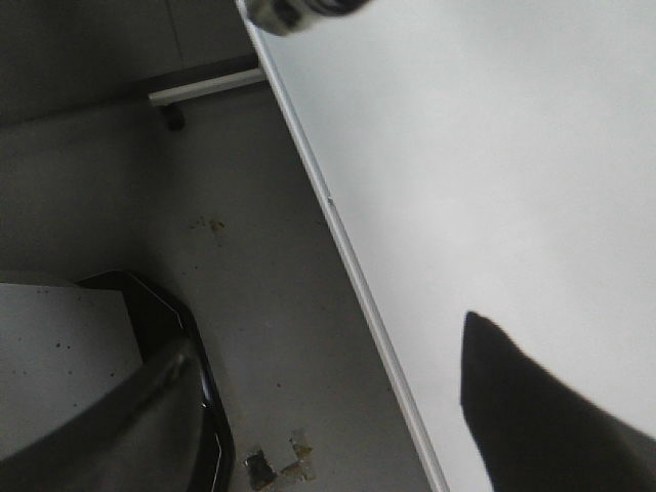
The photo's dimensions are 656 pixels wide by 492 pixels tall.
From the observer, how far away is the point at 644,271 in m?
0.300

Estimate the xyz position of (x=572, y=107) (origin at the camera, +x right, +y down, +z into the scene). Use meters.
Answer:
(0.157, -0.080, 0.322)

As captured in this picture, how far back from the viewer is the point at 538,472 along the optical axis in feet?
0.260

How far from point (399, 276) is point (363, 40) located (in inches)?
8.17

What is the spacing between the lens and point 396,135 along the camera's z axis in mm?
426

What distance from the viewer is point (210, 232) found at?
117.5 cm

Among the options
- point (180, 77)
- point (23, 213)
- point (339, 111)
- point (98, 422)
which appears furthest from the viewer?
point (180, 77)

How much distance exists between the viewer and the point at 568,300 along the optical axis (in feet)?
1.094

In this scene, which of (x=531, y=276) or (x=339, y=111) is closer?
(x=531, y=276)

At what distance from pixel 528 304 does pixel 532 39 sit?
0.179 m

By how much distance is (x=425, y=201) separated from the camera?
0.409m

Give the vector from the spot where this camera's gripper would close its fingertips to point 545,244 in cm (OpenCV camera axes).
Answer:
(14.6, -2.5, 22.5)

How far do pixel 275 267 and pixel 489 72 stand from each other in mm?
860

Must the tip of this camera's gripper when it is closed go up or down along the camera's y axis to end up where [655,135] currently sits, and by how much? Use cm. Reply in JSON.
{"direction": "up", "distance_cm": 8.8}

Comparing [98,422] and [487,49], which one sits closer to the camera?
[98,422]

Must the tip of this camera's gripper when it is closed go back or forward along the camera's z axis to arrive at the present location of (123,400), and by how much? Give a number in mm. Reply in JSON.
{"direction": "back", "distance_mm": 33}

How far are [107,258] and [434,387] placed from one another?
908mm

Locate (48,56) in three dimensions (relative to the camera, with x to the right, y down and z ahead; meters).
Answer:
(-0.559, -0.359, 1.031)

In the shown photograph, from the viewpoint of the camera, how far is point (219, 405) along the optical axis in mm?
1031

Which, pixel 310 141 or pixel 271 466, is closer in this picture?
pixel 310 141

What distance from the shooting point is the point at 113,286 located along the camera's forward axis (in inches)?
37.60

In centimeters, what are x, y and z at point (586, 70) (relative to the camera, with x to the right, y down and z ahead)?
(16.1, -10.1, 31.4)

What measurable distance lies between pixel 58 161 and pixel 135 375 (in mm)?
1248

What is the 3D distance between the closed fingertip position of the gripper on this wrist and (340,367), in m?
1.022

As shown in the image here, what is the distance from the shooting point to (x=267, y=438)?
3.402 feet

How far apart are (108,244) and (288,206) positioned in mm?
414

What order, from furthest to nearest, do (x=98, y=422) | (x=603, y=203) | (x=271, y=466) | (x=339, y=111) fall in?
(x=271, y=466)
(x=339, y=111)
(x=603, y=203)
(x=98, y=422)
